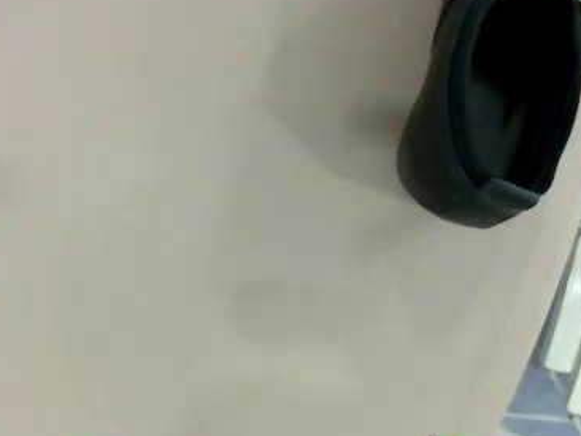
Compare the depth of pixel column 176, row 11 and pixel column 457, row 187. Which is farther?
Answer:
It would be pixel column 176, row 11.
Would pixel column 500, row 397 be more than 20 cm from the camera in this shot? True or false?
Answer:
True.
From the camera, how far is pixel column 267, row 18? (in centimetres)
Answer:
31.2 cm.
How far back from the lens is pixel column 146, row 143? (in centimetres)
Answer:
31.7 cm from the camera.
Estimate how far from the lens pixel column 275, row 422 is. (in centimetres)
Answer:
Close to 34.6 cm.
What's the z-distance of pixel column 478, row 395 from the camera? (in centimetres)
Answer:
Depth: 35.5 cm.
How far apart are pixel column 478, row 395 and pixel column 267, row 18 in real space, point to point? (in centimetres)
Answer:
About 26.9 cm apart.
